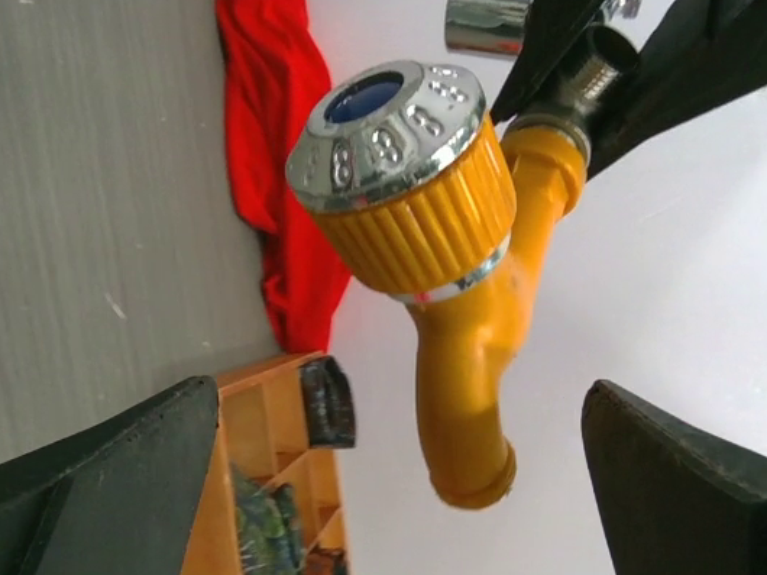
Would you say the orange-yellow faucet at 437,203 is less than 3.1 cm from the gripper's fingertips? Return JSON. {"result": false}
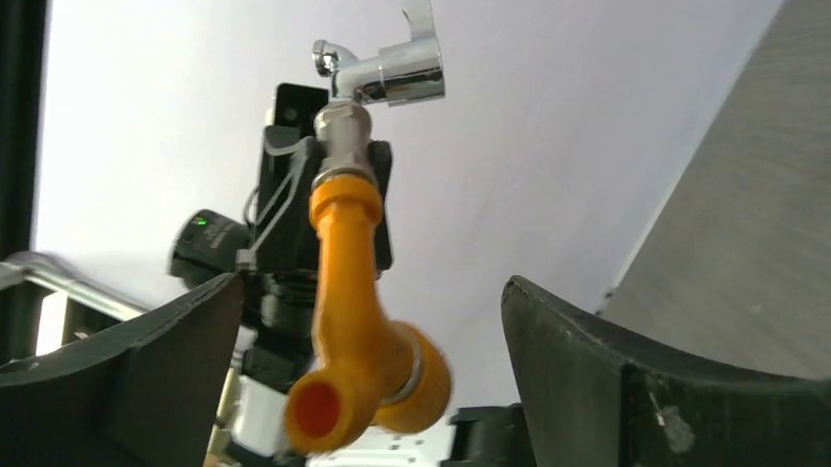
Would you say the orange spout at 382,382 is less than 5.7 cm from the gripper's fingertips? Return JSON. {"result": true}
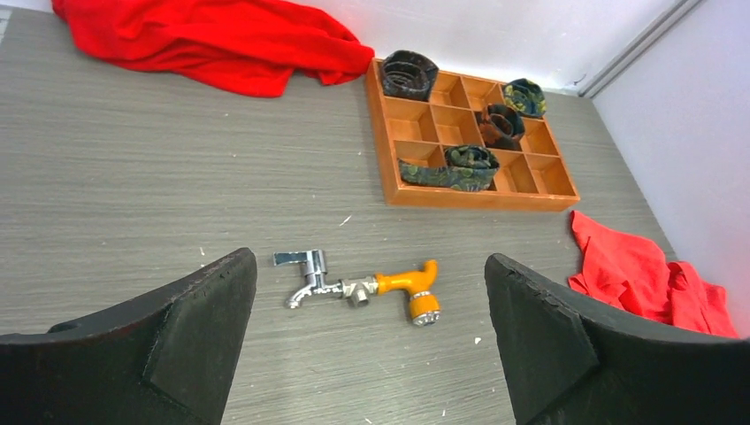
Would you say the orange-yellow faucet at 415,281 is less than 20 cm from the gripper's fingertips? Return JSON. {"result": false}
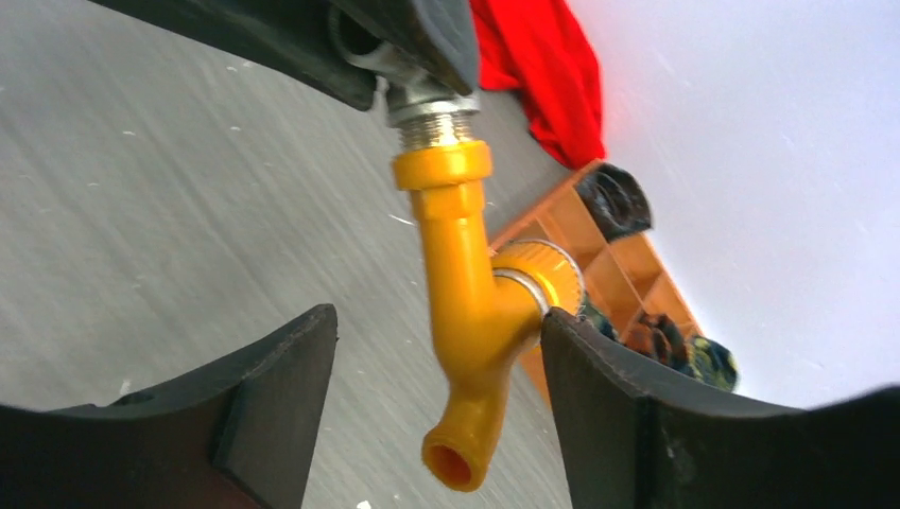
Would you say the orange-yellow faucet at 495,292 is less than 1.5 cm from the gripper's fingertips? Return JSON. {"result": false}
